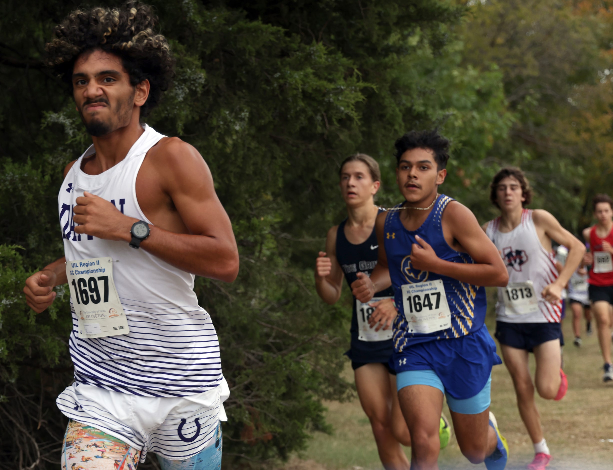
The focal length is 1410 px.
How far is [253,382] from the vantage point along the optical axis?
1112cm

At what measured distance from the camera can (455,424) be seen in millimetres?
8375

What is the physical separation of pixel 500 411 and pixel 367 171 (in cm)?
732

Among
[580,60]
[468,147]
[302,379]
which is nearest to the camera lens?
[302,379]

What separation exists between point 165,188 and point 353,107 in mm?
4426

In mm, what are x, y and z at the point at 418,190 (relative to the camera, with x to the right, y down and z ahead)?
(670, -264, 8430)

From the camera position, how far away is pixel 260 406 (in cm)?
1107

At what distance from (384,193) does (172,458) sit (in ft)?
35.2

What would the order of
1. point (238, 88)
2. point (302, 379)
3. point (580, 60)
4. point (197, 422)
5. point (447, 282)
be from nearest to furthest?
point (197, 422)
point (447, 282)
point (238, 88)
point (302, 379)
point (580, 60)

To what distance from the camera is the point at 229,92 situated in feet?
31.6

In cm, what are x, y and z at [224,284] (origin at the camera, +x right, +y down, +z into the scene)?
(-64, 39, 1109)

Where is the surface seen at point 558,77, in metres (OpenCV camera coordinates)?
(8.19, -5.12, 45.84)

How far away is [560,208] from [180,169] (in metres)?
39.7

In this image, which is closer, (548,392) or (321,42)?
(321,42)

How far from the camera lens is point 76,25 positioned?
5281 mm

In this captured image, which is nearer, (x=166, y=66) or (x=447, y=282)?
(x=166, y=66)

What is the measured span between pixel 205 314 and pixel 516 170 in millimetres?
7510

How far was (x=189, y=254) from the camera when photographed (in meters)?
4.87

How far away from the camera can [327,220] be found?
13.3 meters

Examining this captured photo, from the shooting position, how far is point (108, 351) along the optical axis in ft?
17.1

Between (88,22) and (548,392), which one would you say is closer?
(88,22)

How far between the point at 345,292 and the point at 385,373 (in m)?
2.96

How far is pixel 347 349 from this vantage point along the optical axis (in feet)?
41.0
